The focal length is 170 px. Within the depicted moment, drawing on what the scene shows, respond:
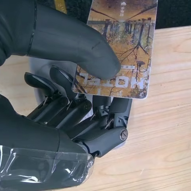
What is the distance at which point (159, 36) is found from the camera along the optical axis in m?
0.197

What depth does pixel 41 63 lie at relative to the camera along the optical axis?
0.190 metres

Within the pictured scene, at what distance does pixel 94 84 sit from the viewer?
5.41 inches

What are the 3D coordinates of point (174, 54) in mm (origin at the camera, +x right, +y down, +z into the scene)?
(99, -51, 206)

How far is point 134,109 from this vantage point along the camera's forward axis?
0.727 feet

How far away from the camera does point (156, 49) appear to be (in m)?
0.201

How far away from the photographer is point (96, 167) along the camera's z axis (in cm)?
24.1

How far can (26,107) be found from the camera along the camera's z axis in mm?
211

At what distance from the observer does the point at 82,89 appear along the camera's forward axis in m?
0.141

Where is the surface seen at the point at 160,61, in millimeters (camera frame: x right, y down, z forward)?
(81, -43, 206)

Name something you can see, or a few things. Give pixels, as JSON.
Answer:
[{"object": "grey reader", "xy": [34, 73]}]
